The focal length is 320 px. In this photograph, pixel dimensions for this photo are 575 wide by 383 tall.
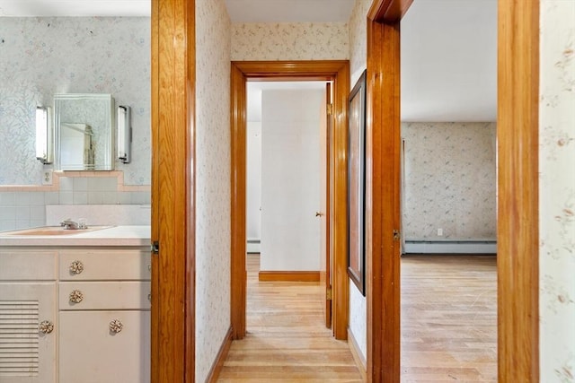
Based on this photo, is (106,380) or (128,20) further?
(128,20)

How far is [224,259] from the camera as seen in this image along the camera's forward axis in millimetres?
2207

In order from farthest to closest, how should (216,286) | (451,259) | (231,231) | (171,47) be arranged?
(451,259)
(231,231)
(216,286)
(171,47)

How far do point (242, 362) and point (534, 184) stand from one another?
2.09 metres

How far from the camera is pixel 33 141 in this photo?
212 centimetres

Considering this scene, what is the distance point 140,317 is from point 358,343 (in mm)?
1360

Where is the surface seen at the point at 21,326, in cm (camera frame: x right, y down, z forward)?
(-124, 63, 147)

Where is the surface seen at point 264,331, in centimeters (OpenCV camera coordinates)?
(-19, 115, 259)

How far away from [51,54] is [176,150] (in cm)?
160

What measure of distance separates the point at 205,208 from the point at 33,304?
882mm

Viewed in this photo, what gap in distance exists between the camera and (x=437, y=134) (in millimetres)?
5949

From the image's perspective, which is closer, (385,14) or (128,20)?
(385,14)

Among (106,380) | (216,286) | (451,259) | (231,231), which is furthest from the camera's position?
(451,259)

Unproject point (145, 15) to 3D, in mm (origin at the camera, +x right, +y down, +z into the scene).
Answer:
(-950, -1175, 2113)

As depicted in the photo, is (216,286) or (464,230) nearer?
(216,286)

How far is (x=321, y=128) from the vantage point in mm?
3121

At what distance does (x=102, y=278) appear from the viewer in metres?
1.47

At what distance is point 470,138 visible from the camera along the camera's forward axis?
19.5 ft

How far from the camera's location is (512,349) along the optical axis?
605 millimetres

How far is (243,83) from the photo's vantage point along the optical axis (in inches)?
98.8

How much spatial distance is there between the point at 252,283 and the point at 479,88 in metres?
3.93

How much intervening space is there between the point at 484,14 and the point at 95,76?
2.84 metres

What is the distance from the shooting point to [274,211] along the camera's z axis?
405 cm
